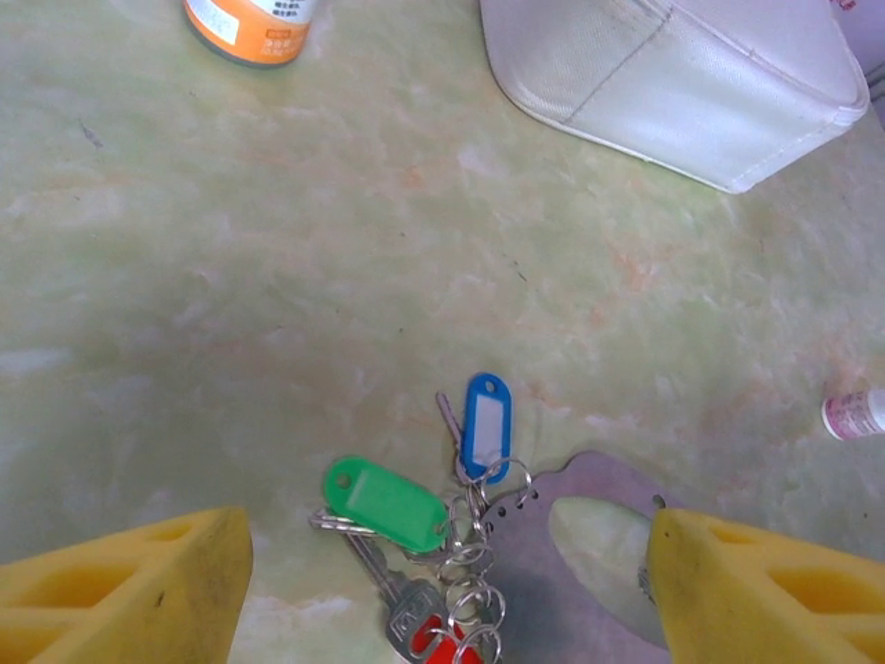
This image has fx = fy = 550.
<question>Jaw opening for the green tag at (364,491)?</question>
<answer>approx. 0.020 m</answer>
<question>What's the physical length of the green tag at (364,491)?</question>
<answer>approx. 0.050 m</answer>
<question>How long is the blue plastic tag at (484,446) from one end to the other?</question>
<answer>approx. 0.043 m</answer>
